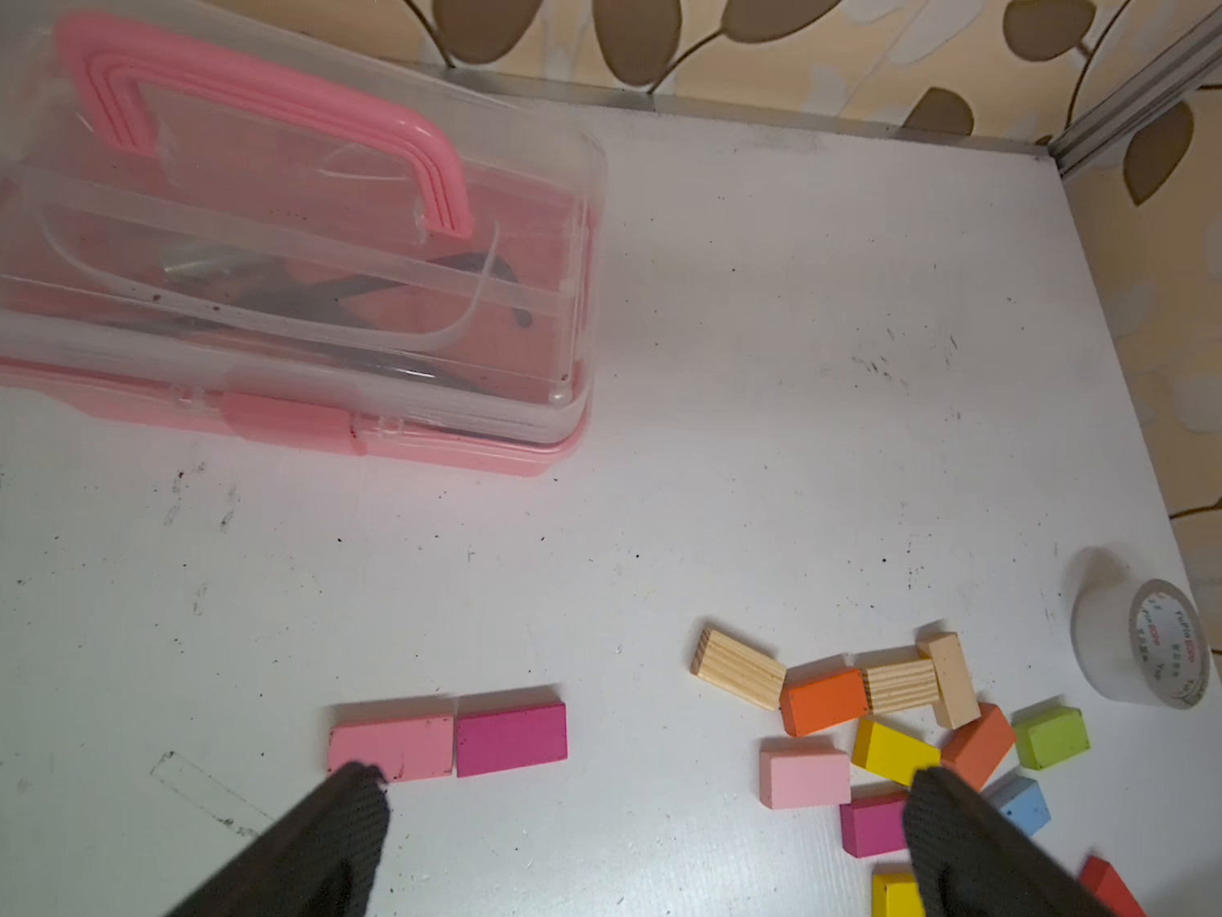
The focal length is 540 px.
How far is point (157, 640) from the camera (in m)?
0.272
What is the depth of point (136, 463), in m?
0.284
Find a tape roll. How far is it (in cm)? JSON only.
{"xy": [1140, 643], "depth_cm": 42.4}
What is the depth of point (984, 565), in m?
0.449
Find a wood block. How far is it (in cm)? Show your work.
Position in the image: (735, 666)
Endpoints: (697, 649), (781, 688)
Span in the image = sqrt((781 - 697)^2 + (688 - 649)^2) = 93 px
Real span ≈ 6.2 cm
Depth = focal length * real span / span in the image = 540 * 6.2 / 93 = 36.0 cm
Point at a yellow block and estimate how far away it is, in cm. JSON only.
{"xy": [891, 755], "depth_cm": 37.0}
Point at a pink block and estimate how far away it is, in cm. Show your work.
Position in the image: (514, 738)
Endpoints: (456, 746), (567, 731)
Span in the image = sqrt((567 - 456)^2 + (746 - 731)^2) = 112 px
Real span ≈ 5.9 cm
Depth = focal length * real span / span in the image = 540 * 5.9 / 112 = 28.4 cm
